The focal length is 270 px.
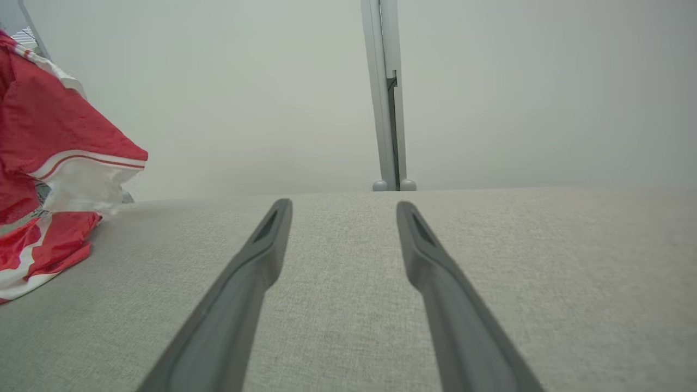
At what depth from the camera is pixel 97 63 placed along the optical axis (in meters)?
0.71

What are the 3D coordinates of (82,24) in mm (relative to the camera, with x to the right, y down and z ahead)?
(-705, -446, 661)

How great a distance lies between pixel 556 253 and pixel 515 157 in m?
0.41

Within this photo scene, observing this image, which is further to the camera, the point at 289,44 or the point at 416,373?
the point at 289,44

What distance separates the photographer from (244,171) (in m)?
0.77

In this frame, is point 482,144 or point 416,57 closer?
point 416,57

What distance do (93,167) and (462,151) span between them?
2.166 ft

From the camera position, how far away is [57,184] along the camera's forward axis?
33.8 centimetres

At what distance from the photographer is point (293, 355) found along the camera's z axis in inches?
7.09

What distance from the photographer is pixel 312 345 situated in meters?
0.18

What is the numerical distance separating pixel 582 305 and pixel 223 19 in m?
0.75

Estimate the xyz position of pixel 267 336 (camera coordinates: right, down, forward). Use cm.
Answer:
(-6.0, 10.8, 19.6)

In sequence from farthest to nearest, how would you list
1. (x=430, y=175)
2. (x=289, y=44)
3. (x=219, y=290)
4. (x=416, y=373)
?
(x=430, y=175) → (x=289, y=44) → (x=416, y=373) → (x=219, y=290)

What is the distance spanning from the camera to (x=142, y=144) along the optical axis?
32.07 inches

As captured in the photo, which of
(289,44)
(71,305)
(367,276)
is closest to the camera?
(367,276)

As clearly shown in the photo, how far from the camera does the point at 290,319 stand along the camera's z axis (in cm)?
20.5

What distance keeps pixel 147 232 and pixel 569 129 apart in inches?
30.36

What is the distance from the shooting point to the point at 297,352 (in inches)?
7.14

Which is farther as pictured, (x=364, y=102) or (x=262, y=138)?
(x=262, y=138)

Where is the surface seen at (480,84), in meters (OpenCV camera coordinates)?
(0.262, -0.213, 0.516)

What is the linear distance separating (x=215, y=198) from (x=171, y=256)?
17.3 cm

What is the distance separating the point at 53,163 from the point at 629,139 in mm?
957

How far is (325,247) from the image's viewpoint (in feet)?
0.91
